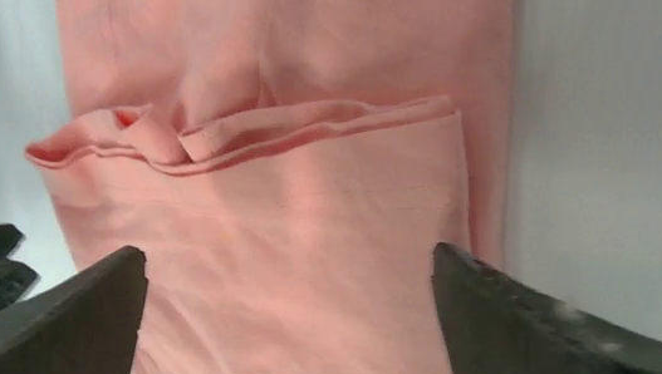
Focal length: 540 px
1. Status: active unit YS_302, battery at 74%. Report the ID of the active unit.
The active unit is YS_302.
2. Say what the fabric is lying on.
The pink cloth is on a pale grey-white surface.
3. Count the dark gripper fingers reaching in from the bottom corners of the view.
There are two dark gripper fingers.
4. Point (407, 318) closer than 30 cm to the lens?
yep
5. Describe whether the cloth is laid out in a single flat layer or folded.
Folded over, with some wrinkles
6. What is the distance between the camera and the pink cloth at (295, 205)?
18.8 cm
